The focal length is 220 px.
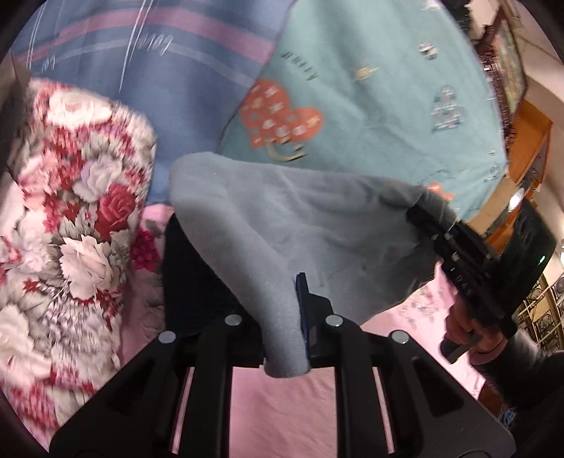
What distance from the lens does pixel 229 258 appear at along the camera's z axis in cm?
9.5

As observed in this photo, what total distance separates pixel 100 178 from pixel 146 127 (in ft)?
0.364

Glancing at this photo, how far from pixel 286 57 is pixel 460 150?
574mm

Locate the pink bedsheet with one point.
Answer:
(282, 416)

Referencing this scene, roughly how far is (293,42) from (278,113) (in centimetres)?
12.8

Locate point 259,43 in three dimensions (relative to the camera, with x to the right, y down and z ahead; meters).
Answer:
(-0.031, -0.250, 0.221)

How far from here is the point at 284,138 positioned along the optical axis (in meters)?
0.374

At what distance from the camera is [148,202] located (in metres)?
0.306

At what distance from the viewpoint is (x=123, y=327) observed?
196 millimetres

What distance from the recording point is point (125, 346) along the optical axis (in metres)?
0.183

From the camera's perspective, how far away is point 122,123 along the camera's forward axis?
18.2cm

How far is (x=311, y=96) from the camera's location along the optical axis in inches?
12.23

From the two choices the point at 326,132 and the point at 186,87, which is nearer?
the point at 186,87

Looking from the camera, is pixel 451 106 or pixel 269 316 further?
pixel 451 106

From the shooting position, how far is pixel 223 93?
0.862 feet

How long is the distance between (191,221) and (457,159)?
73.5 centimetres

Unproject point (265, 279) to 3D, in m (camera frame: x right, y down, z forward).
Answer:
(-0.007, 0.023, 0.090)

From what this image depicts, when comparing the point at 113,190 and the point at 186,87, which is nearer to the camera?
the point at 113,190
